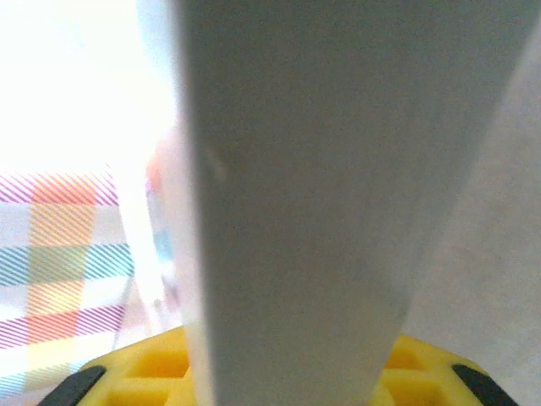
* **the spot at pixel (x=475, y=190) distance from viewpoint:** 15.5 cm.
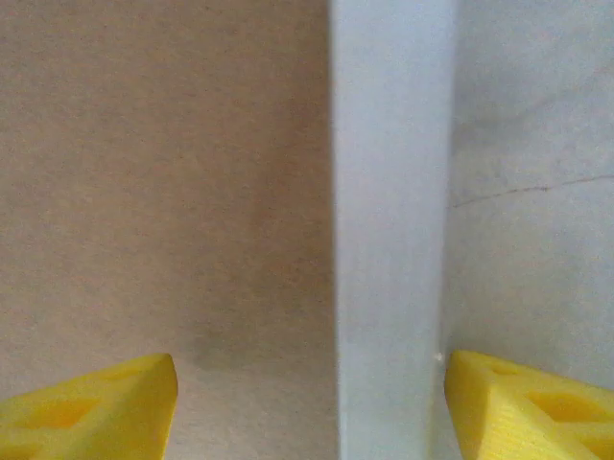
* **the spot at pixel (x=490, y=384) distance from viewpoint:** 7.3 cm.
